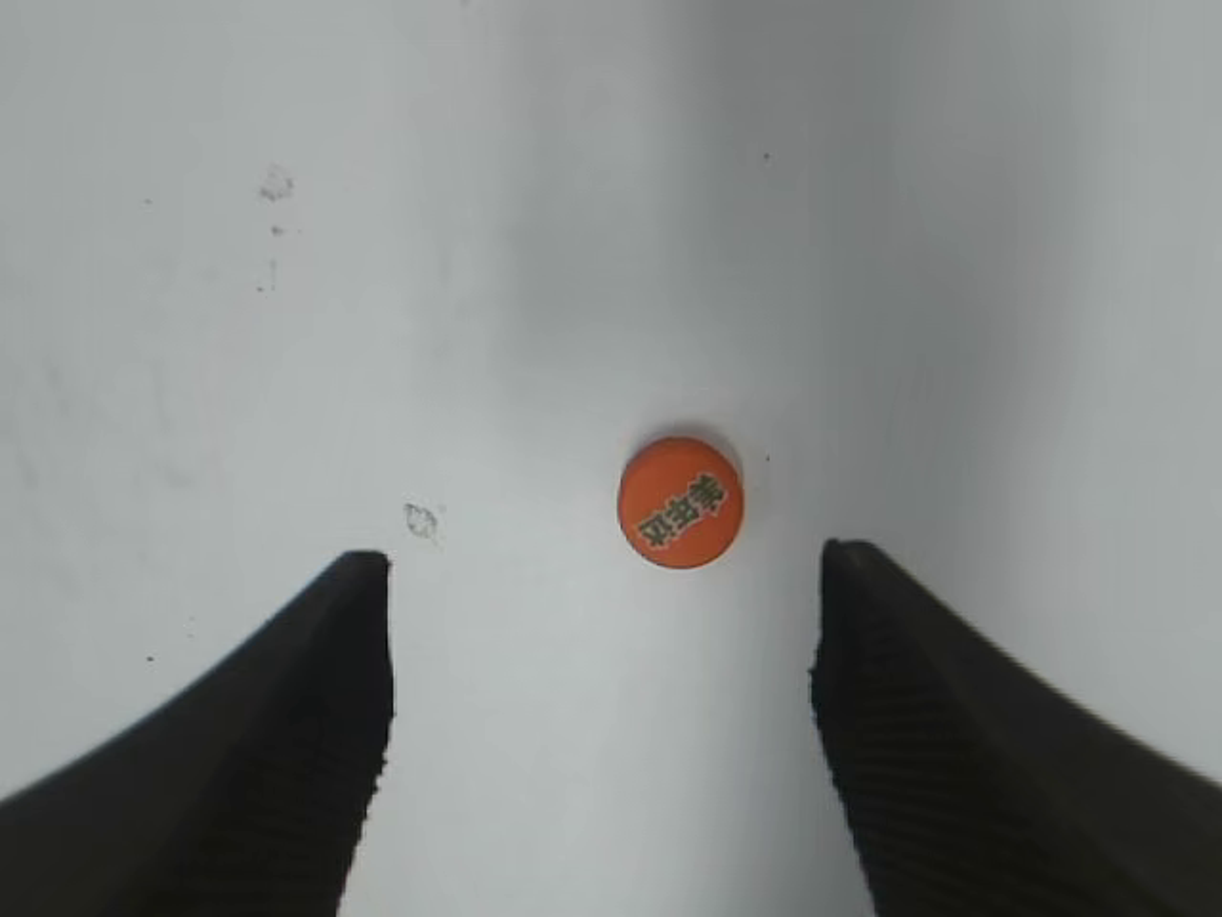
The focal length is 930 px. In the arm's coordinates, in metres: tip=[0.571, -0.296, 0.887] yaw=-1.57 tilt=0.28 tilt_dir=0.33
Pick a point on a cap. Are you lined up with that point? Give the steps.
Cap: pixel (678, 497)
Where the gripper would land: (637, 468)
Gap right in the picture: about 0.010 m
Gap up in the picture: about -0.006 m
Picture right, in the arm's axes = (cos(yaw), sin(yaw)) = (cos(-1.57), sin(-1.57)) = (0.001, -1.000)
Picture up, in the arm's axes = (-sin(yaw), cos(yaw)) = (1.000, 0.001)
Move = gap right * picture right + gap up * picture up = 0.010 * (0.001, -1.000) + (-0.006) * (1.000, 0.001) = (-0.006, -0.010) m
New position = tip + move = (0.571, -0.296) + (-0.006, -0.010) = (0.565, -0.306) m
Distance to move = sqrt((-0.006)^2 + (-0.010)^2) = 0.012 m
Lined up (within 0.02 m)? 0.012 < 0.02, so yes
